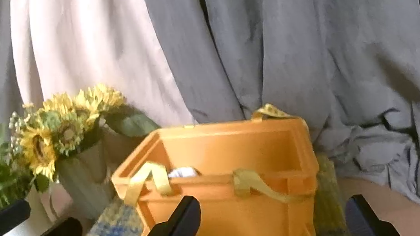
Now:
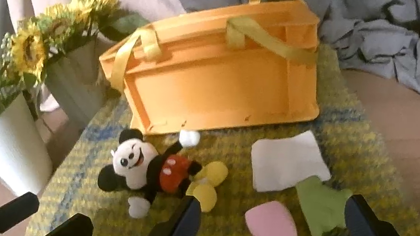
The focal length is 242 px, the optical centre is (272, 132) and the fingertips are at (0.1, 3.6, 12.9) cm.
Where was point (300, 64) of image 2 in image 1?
[300, 201]
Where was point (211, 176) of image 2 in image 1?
out of view
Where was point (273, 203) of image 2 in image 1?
out of view
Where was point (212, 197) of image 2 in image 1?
out of view
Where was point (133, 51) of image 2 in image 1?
[146, 183]
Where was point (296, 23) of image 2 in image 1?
[296, 174]
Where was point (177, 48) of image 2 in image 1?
[187, 186]
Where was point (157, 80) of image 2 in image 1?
[168, 207]
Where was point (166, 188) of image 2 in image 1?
out of view
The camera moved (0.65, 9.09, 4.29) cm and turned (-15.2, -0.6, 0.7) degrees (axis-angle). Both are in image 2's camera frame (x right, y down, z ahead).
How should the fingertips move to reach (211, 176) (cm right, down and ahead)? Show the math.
Same point in image 1: out of view, so can't triangulate
Depth ~ 24.1 cm
Right of the camera ~ -6.2 cm
Down from the camera ~ 4.5 cm
Offset = (right, down, depth) - fingertips = (-6.2, 4.5, 24.1) - (0.1, 3.6, 12.9) = (-6.3, 0.9, 11.2) cm
Between the fingers? no
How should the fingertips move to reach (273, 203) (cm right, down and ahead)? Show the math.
Same point in image 1: out of view, so can't triangulate
Depth ~ 19.8 cm
Right of the camera = (x - centre x) * depth / focal length = (273 - 272) * 19.8 / 242 = 0.1 cm
Down from the camera = (y - centre y) * depth / focal length = (203 - 132) * 19.8 / 242 = 5.8 cm
Offset = (right, down, depth) - fingertips = (0.1, 5.8, 19.8) - (0.1, 3.6, 12.9) = (0.0, 2.2, 6.9) cm
Between the fingers? no
